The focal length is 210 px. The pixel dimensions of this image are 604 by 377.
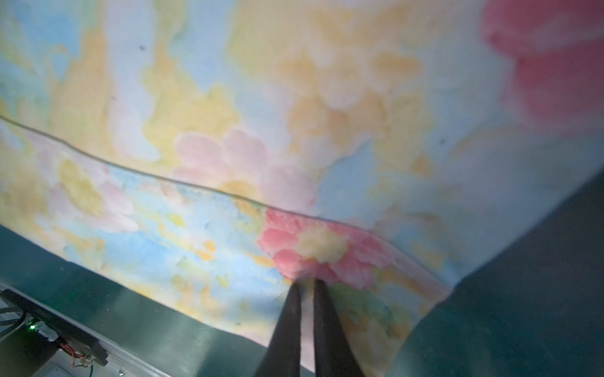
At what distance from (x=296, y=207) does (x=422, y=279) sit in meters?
0.051

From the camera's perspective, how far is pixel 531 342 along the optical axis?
7.6 centimetres

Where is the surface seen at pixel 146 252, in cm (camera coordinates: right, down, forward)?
(-8.3, 3.5, 11.3)

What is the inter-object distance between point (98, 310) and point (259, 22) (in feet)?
1.034

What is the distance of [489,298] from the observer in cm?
7.3

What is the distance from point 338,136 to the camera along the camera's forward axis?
60 millimetres

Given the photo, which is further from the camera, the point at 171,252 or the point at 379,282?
the point at 171,252

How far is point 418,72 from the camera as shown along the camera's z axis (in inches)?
1.95

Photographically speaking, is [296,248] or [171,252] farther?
[171,252]

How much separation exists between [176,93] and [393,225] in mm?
77

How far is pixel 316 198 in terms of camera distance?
72 mm

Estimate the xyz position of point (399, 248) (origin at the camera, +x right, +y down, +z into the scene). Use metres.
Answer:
(0.034, 0.021, 0.072)

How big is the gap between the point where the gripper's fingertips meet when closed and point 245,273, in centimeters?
3.4

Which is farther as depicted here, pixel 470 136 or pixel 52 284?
pixel 52 284

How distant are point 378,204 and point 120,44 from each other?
8.8 cm

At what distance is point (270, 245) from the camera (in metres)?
0.088

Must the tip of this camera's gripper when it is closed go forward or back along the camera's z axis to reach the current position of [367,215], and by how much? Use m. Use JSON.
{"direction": "back", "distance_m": 0.025}

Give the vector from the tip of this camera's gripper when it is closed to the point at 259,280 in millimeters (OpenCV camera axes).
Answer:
(-25, -7, 7)

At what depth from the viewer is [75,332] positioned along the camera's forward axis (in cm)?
30.2

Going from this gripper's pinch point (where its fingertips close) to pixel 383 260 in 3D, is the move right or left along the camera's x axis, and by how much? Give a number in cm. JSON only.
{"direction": "right", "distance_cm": 2.4}

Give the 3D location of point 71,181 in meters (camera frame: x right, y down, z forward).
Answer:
(-0.105, 0.000, 0.096)

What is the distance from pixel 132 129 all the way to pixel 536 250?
132mm

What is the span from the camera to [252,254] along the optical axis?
0.306 feet

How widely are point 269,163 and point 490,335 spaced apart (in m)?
0.102

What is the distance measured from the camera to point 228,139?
67 mm

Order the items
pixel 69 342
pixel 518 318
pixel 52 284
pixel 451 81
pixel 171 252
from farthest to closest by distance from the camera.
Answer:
pixel 69 342 → pixel 52 284 → pixel 171 252 → pixel 518 318 → pixel 451 81

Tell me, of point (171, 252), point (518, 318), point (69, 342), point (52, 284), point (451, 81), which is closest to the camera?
point (451, 81)
